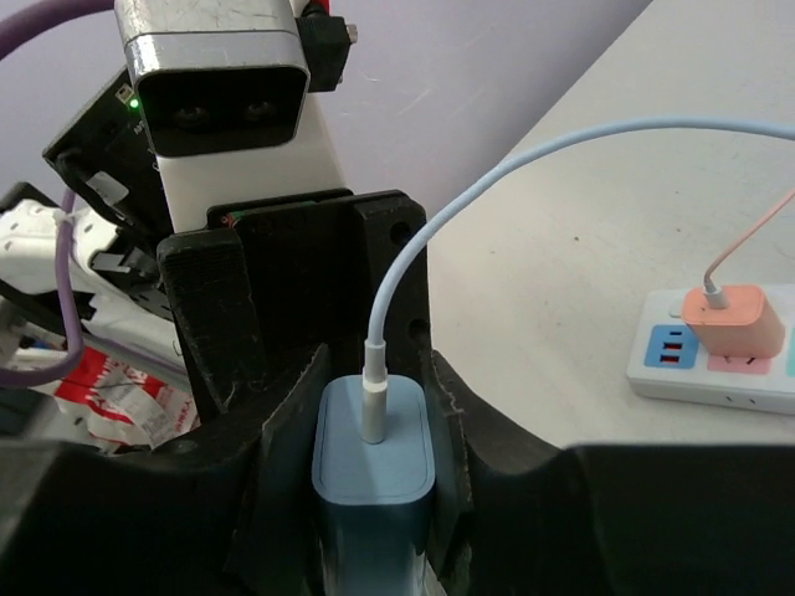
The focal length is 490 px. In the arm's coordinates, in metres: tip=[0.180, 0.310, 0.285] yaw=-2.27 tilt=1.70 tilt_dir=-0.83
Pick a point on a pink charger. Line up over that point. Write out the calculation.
Pink charger: pixel (733, 317)
Spot straight below the gripper: (708, 593)
Gap right in the picture ~ 0.093 m
Gap up in the picture ~ 0.103 m
Picture right, in the arm's axes = (cos(yaw), sin(yaw)) = (cos(-2.27), sin(-2.27)) = (-0.644, -0.765)
Picture up, in the arm's axes = (-sin(yaw), cos(yaw)) = (0.765, -0.644)
Move = gap right * picture right + gap up * picture up = 0.093 * (-0.644, -0.765) + 0.103 * (0.765, -0.644) = (0.019, -0.137) m
Goal = tip + move = (0.180, 0.310) + (0.019, -0.137) = (0.199, 0.173) m
Distance to move = sqrt(0.019**2 + (-0.137)**2) = 0.138 m
Lined up to begin with (within 0.02 m)? 0.138 >= 0.02, so no
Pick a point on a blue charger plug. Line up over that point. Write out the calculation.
Blue charger plug: pixel (373, 460)
Spot straight below the gripper: (708, 593)
Gap right in the picture ~ 0.008 m, ignoring height (the point only appears left of the landing spot because of the viewpoint)
Gap up in the picture ~ -0.043 m, ignoring height (the point only appears above the landing spot because of the viewpoint)
Picture right, in the arm's axes = (cos(yaw), sin(yaw)) = (cos(-2.27), sin(-2.27)) = (-0.644, -0.765)
Picture up, in the arm's axes = (-sin(yaw), cos(yaw)) = (0.765, -0.644)
Move = gap right * picture right + gap up * picture up = 0.008 * (-0.644, -0.765) + (-0.043) * (0.765, -0.644) = (-0.038, 0.022) m
Goal = tip + move = (0.180, 0.310) + (-0.038, 0.022) = (0.142, 0.332) m
Distance to move = sqrt((-0.038)**2 + 0.022**2) = 0.044 m
Lined up to begin with (within 0.02 m)? 0.044 >= 0.02, so no
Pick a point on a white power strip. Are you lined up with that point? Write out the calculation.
White power strip: pixel (714, 366)
Spot straight below the gripper: (708, 593)
Gap right in the picture ~ 0.069 m
Gap up in the picture ~ 0.108 m
Picture right, in the arm's axes = (cos(yaw), sin(yaw)) = (cos(-2.27), sin(-2.27)) = (-0.644, -0.765)
Picture up, in the arm's axes = (-sin(yaw), cos(yaw)) = (0.765, -0.644)
Move = gap right * picture right + gap up * picture up = 0.069 * (-0.644, -0.765) + 0.108 * (0.765, -0.644) = (0.038, -0.122) m
Goal = tip + move = (0.180, 0.310) + (0.038, -0.122) = (0.218, 0.188) m
Distance to move = sqrt(0.038**2 + (-0.122)**2) = 0.128 m
Lined up (within 0.02 m)? 0.128 >= 0.02, so no
